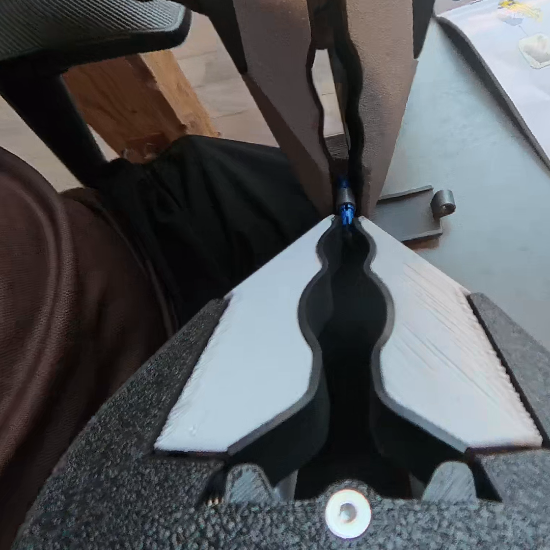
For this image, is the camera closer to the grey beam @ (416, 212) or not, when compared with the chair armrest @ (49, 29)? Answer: yes
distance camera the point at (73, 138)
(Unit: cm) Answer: 45.9
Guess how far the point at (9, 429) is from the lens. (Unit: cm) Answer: 18.4
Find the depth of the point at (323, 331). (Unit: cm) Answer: 15.4
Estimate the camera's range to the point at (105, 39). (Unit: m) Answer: 0.323
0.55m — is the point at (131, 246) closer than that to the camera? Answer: yes
